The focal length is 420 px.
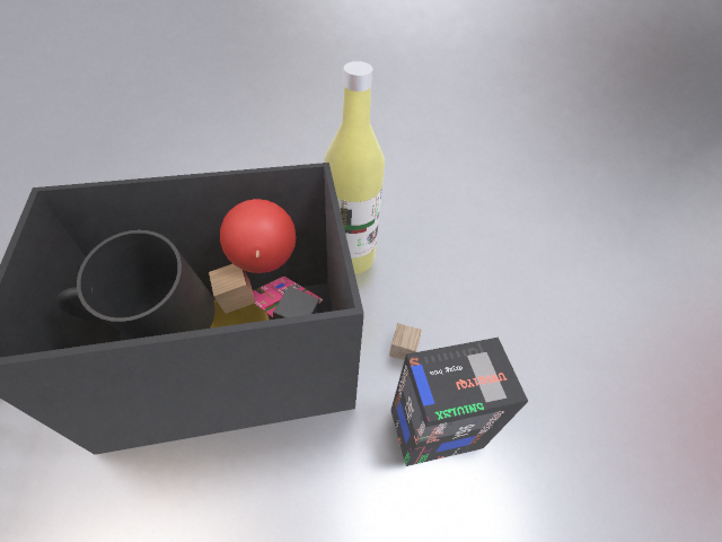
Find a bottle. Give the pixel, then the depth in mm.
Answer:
(358, 167), 497 mm

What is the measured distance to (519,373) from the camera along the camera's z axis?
1.837ft

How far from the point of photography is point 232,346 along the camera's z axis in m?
0.35

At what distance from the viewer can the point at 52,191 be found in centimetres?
42.3

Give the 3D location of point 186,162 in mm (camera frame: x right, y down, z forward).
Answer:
(-331, -206, 798)

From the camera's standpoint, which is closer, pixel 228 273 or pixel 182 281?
pixel 182 281

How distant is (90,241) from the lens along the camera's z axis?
1.582 feet

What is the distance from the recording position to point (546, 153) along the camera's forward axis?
86.6 centimetres

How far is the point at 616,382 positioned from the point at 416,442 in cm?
32.0

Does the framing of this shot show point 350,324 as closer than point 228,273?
Yes

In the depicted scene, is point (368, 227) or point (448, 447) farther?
point (368, 227)

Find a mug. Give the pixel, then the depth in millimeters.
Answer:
(138, 286), 441 millimeters

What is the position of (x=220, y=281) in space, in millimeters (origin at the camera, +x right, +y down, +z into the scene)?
(-150, 11, 448)

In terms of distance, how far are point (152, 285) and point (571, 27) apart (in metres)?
1.39

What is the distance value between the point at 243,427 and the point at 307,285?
217mm

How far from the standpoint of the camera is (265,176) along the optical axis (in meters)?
0.46

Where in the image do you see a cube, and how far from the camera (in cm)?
(231,288), 44.1 cm

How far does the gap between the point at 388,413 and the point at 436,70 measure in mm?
883

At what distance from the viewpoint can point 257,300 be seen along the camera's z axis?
47.2cm

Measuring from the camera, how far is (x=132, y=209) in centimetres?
45.9
